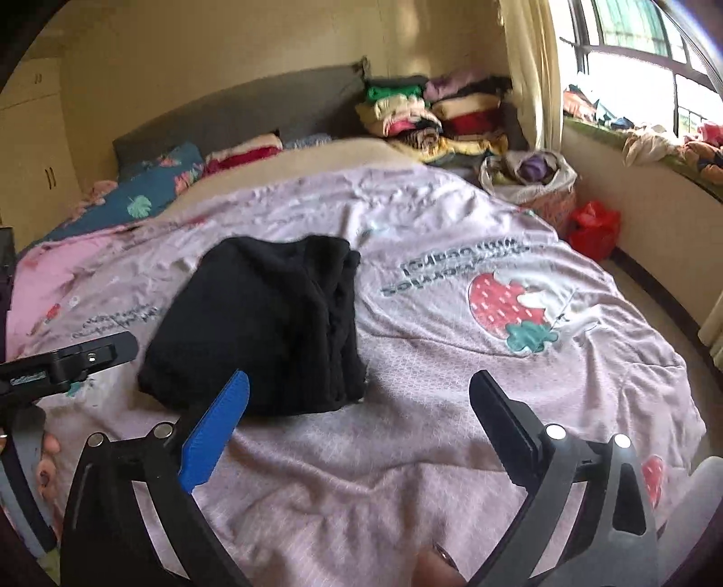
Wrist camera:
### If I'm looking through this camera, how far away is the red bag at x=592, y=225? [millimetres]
954

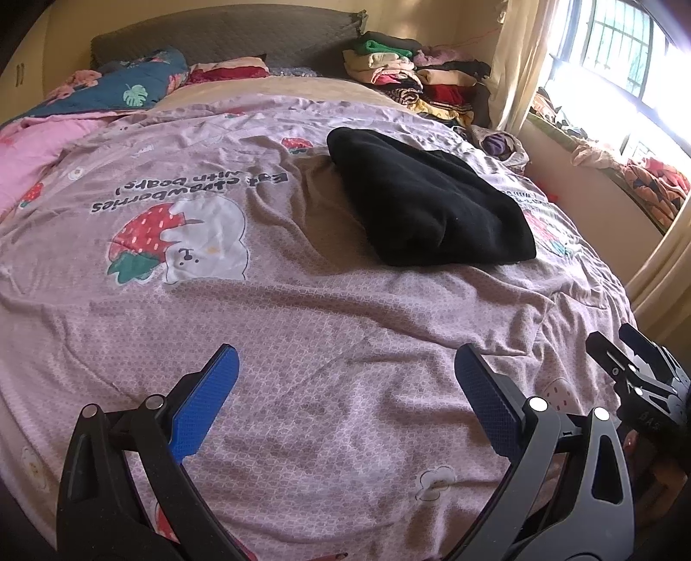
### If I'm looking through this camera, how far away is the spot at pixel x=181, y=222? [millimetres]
233

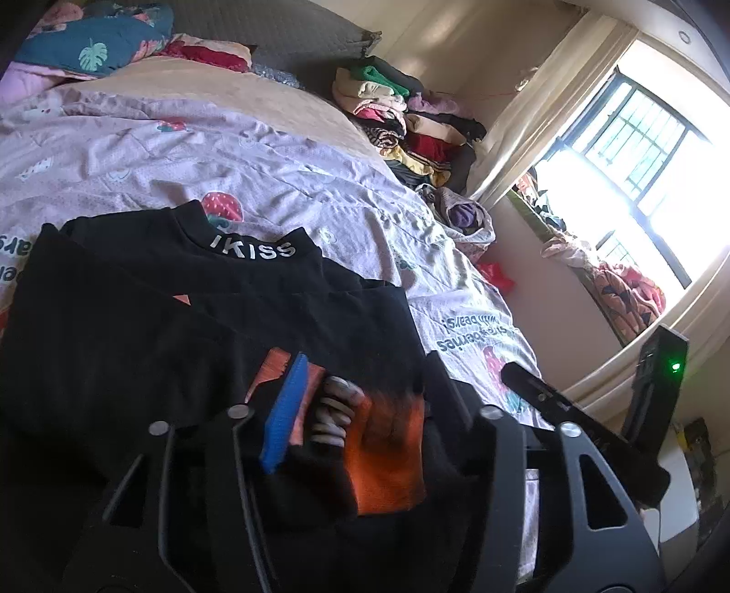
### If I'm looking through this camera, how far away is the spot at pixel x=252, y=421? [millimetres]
71

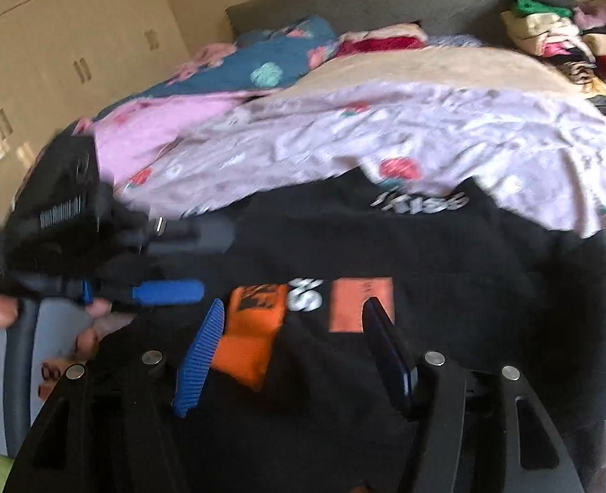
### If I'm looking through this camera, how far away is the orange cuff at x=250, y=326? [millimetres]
195

